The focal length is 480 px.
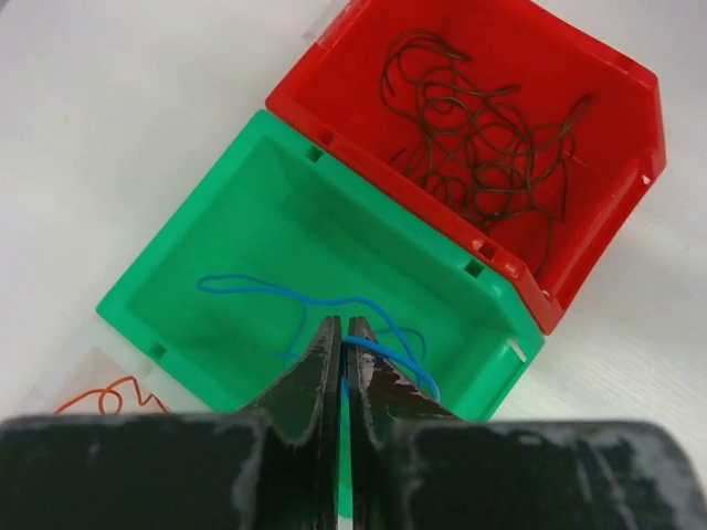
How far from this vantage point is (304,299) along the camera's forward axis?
28.2cm

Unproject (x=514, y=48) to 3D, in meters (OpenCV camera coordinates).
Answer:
(0.084, -0.113, 0.248)

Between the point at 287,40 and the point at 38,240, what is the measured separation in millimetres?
204

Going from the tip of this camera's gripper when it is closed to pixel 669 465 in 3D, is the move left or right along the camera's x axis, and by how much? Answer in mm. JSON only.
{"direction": "right", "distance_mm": 24}

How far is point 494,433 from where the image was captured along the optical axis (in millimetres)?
33

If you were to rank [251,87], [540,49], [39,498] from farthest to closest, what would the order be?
1. [251,87]
2. [540,49]
3. [39,498]

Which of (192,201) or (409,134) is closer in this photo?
(192,201)

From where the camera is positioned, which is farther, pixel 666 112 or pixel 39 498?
pixel 666 112

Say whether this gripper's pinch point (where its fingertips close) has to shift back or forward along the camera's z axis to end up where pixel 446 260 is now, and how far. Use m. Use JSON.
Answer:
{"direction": "forward", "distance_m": 0.060}

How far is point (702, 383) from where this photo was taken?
27.3cm

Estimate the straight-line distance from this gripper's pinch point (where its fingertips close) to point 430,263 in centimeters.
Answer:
8.5

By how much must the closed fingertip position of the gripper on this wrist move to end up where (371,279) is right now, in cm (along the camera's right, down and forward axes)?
(1.3, -1.0, 13.5)

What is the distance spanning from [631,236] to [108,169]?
32.7 centimetres

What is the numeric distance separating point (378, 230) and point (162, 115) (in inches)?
6.85

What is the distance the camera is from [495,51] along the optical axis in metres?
0.259

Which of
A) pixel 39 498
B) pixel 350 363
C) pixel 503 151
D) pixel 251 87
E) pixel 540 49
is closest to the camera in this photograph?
pixel 39 498

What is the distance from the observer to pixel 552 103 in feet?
0.860

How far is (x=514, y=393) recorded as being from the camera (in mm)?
275

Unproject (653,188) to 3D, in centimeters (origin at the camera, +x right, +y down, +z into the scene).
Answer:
(18.4, -4.7, 29.2)

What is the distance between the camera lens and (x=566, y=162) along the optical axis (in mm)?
284

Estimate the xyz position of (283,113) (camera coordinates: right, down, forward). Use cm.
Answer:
(-3.2, -7.0, 22.0)

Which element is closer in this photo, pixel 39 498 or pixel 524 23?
pixel 39 498

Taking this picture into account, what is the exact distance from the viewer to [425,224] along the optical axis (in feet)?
0.695

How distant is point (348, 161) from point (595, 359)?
0.186 metres

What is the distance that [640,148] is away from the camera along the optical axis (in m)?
0.249

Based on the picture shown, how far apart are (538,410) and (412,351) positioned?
79 mm

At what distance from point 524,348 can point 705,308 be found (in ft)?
0.428
